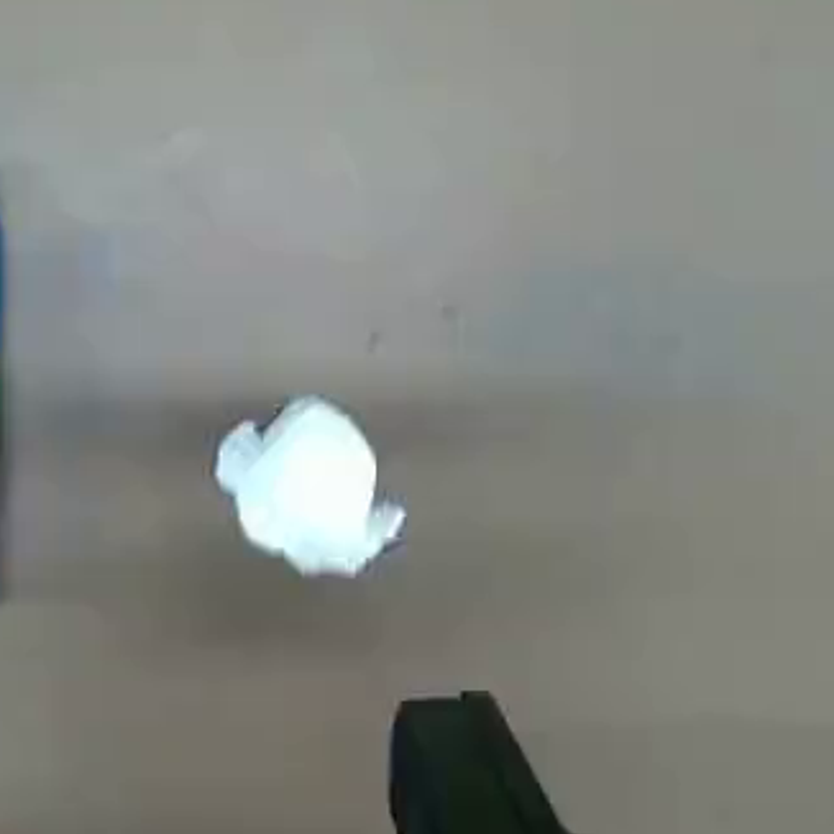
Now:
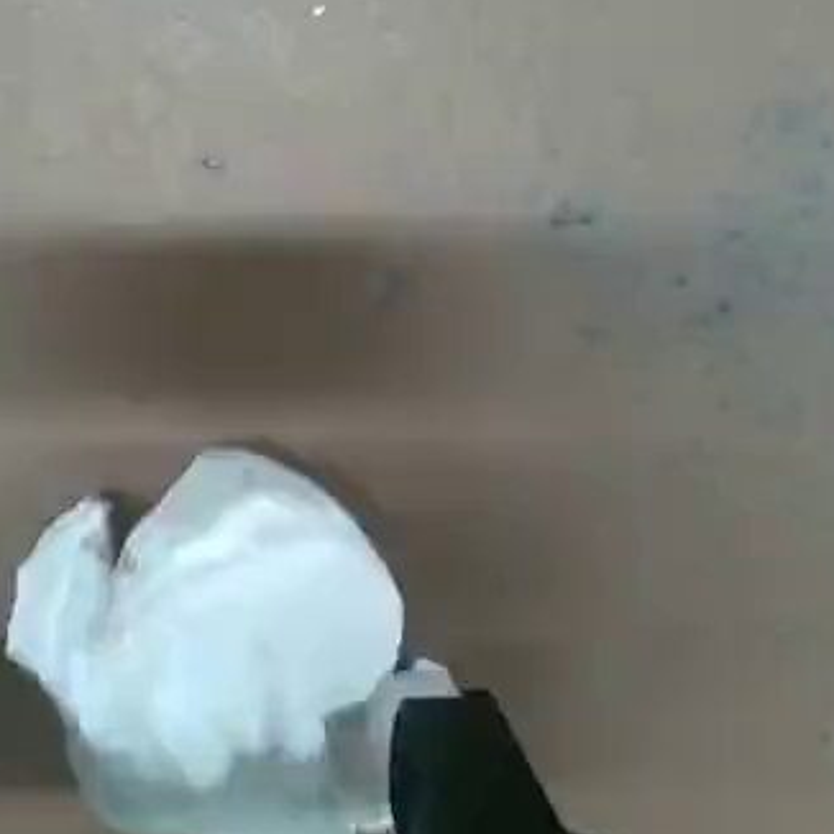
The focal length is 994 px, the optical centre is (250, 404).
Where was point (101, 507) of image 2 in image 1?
[254, 425]
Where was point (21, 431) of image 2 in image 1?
[221, 393]
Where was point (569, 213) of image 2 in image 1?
[446, 307]
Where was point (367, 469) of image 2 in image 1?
[364, 412]
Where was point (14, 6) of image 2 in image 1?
[227, 224]
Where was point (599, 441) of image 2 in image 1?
[461, 401]
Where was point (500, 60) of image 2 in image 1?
[417, 247]
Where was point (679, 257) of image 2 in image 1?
[491, 325]
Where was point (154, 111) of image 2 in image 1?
[281, 265]
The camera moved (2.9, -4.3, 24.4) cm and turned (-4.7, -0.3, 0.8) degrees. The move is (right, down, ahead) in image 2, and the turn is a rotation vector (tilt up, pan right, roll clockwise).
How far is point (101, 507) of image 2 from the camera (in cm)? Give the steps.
Match in image 1: (254, 425)
Lens distortion: small
With the camera's turn undone = (254, 425) rotated by (4.7, 0.3, -0.8) degrees = (259, 343)
Parallax in y = 343 - 507 = -164 px
Pixels from centre = 343 - 404 = -61 px
Depth = (focal length * move down - pixels from centre * move ahead) / parallax = (994 * (-4.3) - (-61) * 24.4) / (-164) = (-4274.2 - (-1488.4)) / (-164) = -2785.8 / (-164) = 17.0 cm
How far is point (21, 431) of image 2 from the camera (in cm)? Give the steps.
Match in image 1: (221, 393)
Lens distortion: small
With the camera's turn undone = (221, 393) rotated by (4.7, 0.3, -0.8) degrees = (225, 312)
Parallax in x = 225 - 21 = 204 px
Pixels from centre = 225 - 250 = -25 px
Depth = (focal length * move right - pixels from centre * move ahead) / parallax = (994 * 2.9 - (-25) * 24.4) / 204 = (2882.6 - (-610)) / 204 = 3492.6 / 204 = 17.1 cm
